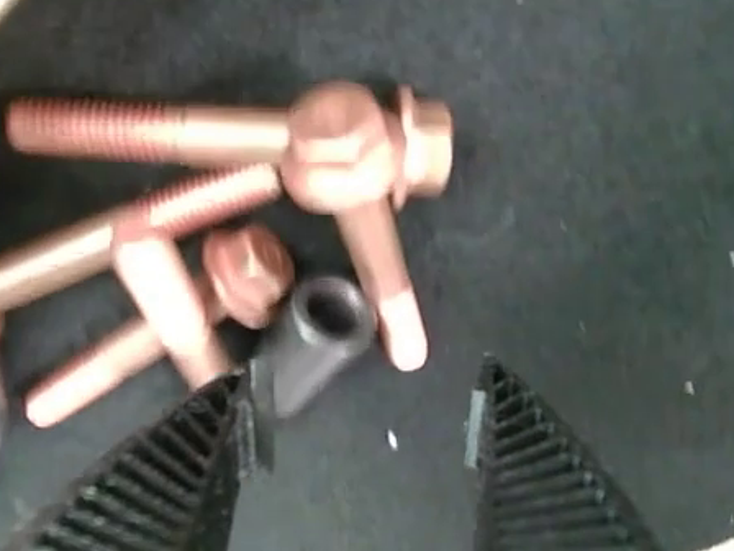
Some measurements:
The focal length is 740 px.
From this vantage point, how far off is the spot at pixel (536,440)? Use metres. It's about 0.111 metres away.
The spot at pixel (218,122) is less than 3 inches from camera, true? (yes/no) No.
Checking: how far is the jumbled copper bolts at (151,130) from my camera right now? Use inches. 4.5 inches, roughly.
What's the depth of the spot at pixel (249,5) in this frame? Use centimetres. I'd estimate 10.8 centimetres.
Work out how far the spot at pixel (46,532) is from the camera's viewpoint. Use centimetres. 8.7 centimetres from the camera.
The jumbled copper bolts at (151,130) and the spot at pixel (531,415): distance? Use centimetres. ~7.3 centimetres
